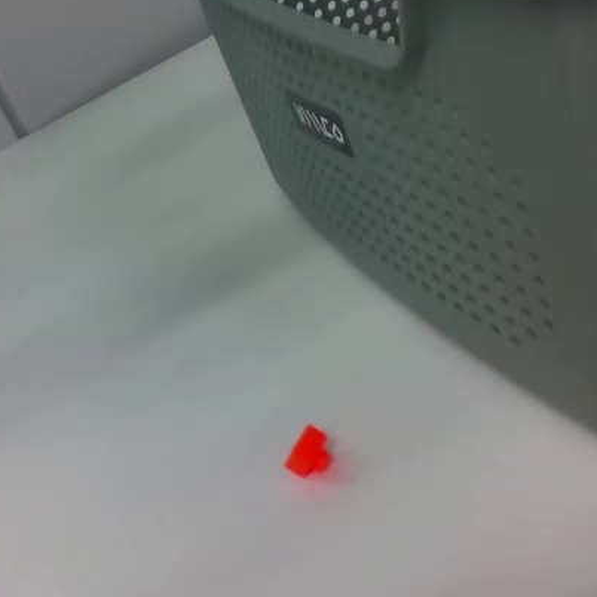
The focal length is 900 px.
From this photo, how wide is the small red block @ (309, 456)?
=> About 1.6 centimeters, judging by the image.
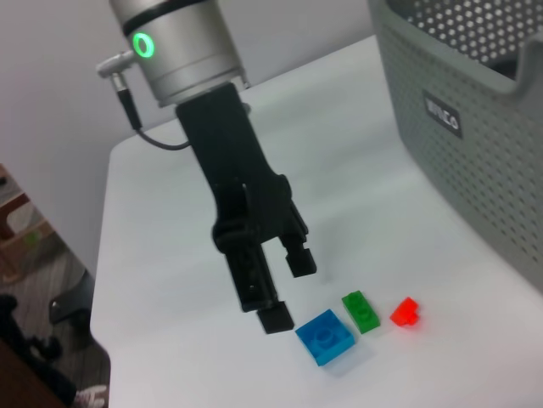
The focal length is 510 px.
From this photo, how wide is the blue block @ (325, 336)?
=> About 3.1 centimeters, judging by the image.
